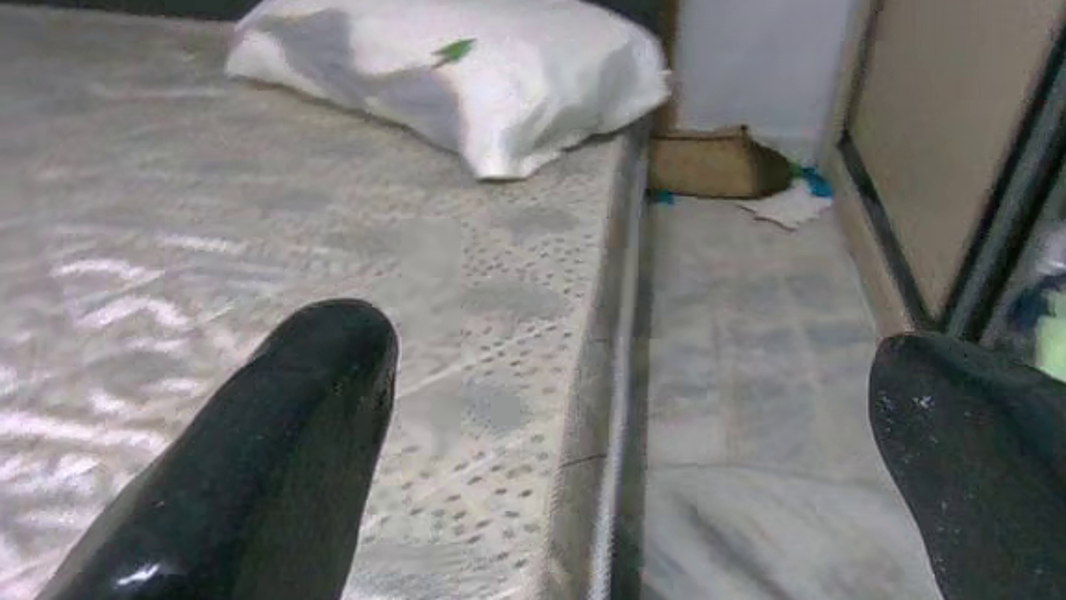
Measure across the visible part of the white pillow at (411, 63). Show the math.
Actual size ≈ 63.1 cm
Opposite edges: (237, 24), (643, 115)
Size in pixels = √((643 − 237)² + (115 − 24)²) = 416 px
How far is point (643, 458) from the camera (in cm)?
112.4
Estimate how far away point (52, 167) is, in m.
0.906
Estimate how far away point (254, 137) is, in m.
0.995
